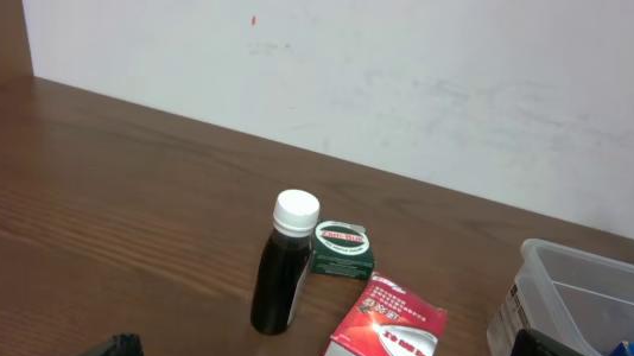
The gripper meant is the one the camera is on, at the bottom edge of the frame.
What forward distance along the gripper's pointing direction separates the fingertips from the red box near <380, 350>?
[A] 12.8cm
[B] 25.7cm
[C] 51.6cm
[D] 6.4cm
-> A
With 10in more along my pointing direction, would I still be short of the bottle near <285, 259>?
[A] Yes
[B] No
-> B
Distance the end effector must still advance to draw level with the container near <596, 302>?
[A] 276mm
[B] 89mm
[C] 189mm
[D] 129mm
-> C
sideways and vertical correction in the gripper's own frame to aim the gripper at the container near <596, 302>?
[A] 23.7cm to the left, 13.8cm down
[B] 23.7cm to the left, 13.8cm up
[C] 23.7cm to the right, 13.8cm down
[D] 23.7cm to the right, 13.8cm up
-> C
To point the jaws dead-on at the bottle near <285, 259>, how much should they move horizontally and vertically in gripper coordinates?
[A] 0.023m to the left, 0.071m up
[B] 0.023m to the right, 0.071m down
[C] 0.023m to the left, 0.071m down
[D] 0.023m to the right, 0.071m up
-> C
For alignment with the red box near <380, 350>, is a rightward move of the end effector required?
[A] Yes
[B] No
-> A
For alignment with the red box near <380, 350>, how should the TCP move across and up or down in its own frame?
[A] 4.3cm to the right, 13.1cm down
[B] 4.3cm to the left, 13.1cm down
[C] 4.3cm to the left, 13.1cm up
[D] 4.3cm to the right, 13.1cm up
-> A
